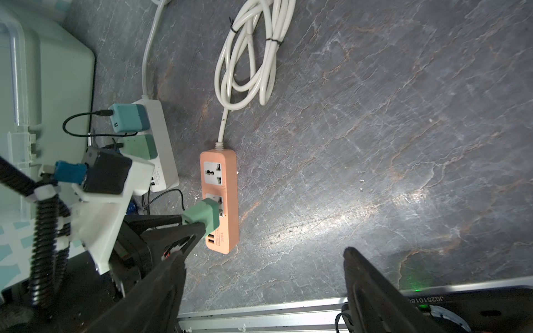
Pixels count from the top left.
how far forward along the gripper's pointing direction is the white power strip at 165,179 relative to the finger tips
Reply in plain English.

Only counting the approach direction, the white power strip at 165,179 is forward of the fingertip plane by 230 mm.

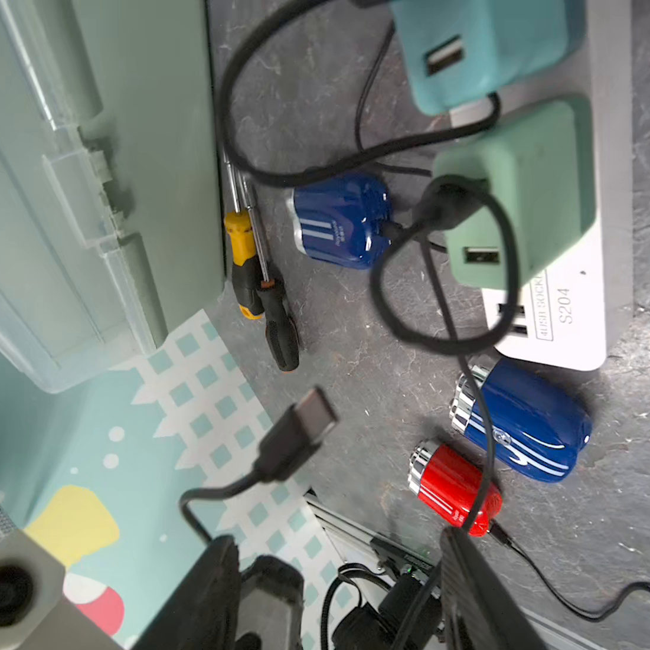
how far forward along the gripper's pointing direction is the screwdriver at 272,293 relative to the finger tips
Reply in plain English.

Only counting the approach direction, the screwdriver at 272,293 is forward of the fingertip plane by 293 mm.

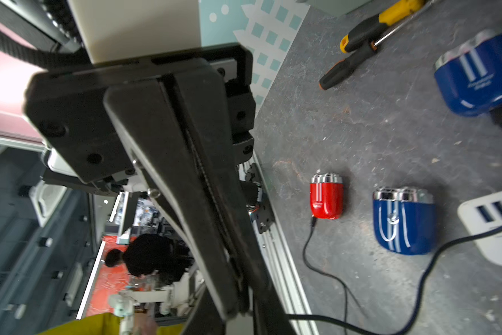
how far forward along the gripper's pointing direction is the yellow-handled screwdriver at 372,27 relative to the finger tips
Reply in plain English.

Only counting the approach direction, the yellow-handled screwdriver at 372,27 is forward of the fingertip plane by 284 mm.

